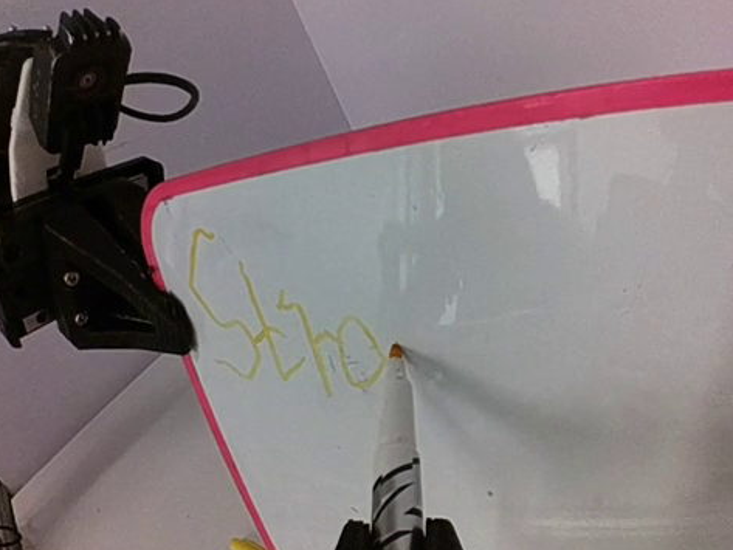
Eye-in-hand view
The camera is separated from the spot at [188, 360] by 21 centimetres.
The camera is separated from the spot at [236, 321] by 18 centimetres.
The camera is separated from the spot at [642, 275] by 10 centimetres.
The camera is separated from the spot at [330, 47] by 76 centimetres.
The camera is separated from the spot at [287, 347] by 17 centimetres.
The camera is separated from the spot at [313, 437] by 18 centimetres.
